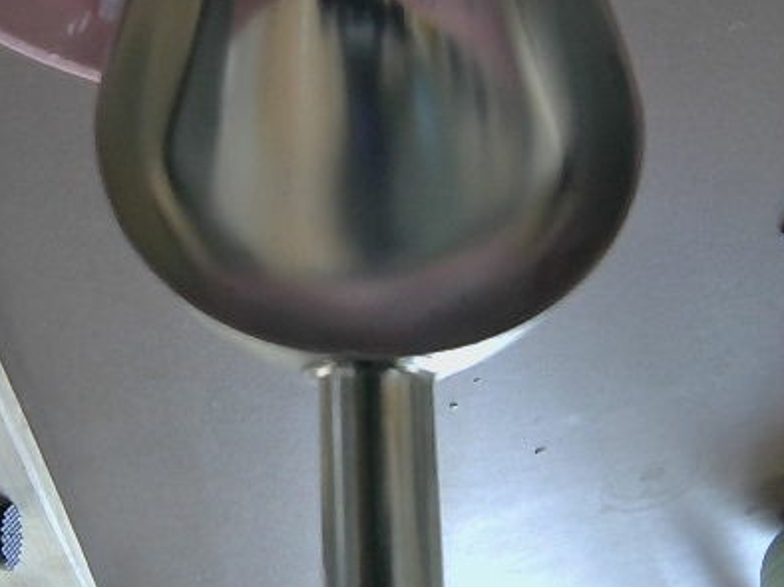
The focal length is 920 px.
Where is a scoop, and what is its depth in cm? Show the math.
Position in the image: (367, 120)
Endpoints: (128, 235), (616, 231)
Apparent size = √((616 - 128)² + (235 - 231)²) = 488 px
Actual size ≈ 6.9 cm
Distance = focal length × actual size / apparent size = 920 × 6.9 / 488 = 13.0 cm
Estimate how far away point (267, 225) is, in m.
0.123
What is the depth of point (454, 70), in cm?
12.9
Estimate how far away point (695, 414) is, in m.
0.514
